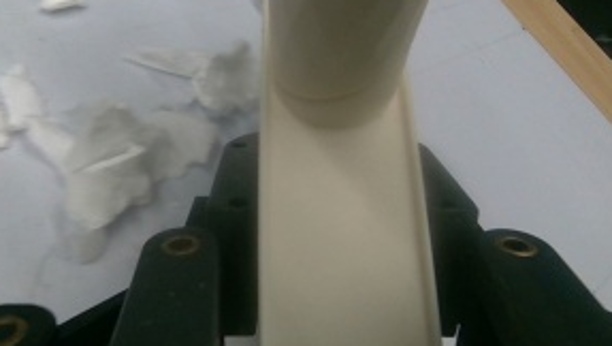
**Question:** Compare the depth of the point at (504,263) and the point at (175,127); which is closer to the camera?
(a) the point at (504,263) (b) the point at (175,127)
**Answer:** (a)

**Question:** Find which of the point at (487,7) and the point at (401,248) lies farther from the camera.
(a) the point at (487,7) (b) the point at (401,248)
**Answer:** (a)

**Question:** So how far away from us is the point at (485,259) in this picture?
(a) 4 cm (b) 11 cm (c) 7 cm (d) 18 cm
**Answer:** (c)

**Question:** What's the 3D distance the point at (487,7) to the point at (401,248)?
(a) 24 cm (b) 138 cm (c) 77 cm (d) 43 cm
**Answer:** (a)

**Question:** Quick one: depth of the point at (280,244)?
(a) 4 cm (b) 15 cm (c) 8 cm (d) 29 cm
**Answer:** (c)

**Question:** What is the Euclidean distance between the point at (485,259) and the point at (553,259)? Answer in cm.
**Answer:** 1 cm.

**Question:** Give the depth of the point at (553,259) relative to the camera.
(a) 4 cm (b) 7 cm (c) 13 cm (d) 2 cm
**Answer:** (b)

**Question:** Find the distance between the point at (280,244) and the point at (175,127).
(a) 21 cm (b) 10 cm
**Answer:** (b)

